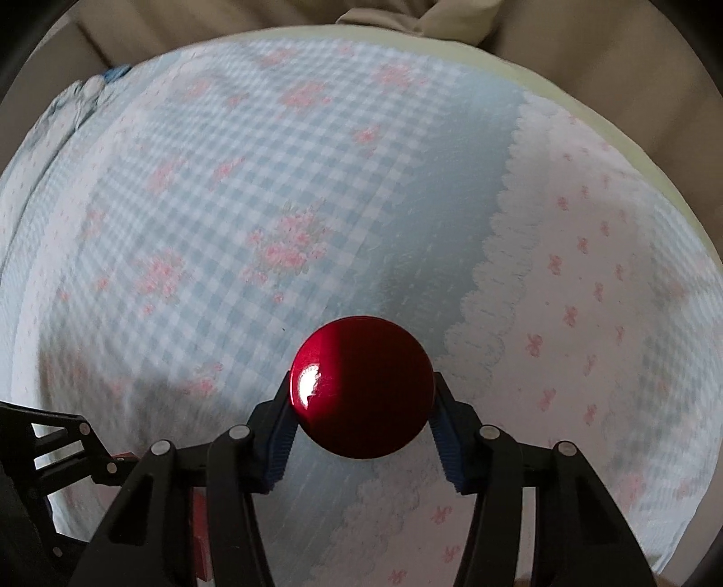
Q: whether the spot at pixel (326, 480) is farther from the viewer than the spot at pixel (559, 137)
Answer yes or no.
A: no
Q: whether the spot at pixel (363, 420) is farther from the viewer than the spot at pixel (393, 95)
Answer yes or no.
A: no
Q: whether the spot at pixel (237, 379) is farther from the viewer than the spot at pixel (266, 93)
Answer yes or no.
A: no
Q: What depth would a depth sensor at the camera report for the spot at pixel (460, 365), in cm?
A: It's about 14.0 centimetres away.
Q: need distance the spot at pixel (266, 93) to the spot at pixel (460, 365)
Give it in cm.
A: My estimate is 27.6 centimetres.
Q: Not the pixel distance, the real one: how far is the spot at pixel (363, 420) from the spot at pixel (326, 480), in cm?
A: Around 7.5 centimetres, point to point.
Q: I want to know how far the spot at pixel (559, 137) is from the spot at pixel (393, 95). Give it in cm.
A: approx 15.9 centimetres
